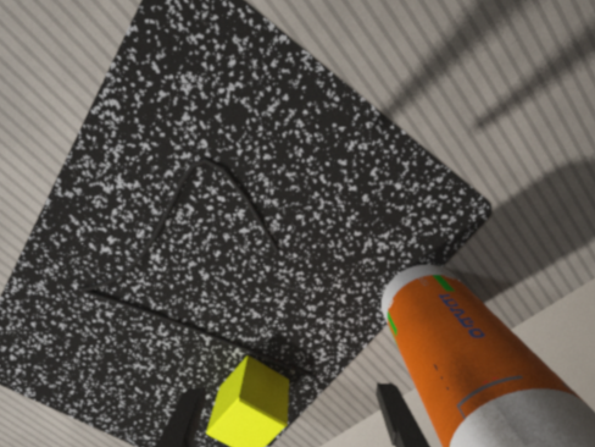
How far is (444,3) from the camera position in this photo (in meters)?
0.164

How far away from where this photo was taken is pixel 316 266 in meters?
0.215

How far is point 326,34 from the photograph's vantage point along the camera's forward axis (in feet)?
0.554

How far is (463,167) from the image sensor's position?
7.60 inches

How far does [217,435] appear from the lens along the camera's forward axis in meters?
0.212

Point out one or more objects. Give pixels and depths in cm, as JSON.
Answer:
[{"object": "cube", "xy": [250, 408], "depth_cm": 20.4}, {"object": "bottle", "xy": [506, 409], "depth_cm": 11.1}]

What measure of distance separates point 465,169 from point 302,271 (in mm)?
129

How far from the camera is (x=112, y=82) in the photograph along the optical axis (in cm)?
17.6

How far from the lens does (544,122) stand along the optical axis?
0.184 m

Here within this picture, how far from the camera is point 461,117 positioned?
183 millimetres

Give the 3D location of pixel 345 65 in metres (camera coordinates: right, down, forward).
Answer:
(0.028, -0.093, 0.174)

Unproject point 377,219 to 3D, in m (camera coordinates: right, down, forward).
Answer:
(0.055, -0.003, 0.204)

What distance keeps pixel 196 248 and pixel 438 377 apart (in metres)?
0.163
